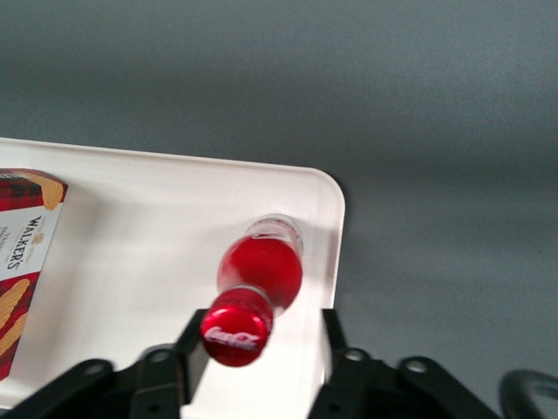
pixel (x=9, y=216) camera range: 25.8 cm
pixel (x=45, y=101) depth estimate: 31.5 cm
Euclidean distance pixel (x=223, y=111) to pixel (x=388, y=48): 15.9 cm
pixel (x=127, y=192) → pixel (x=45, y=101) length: 11.6 cm
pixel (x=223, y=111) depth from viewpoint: 30.9 cm
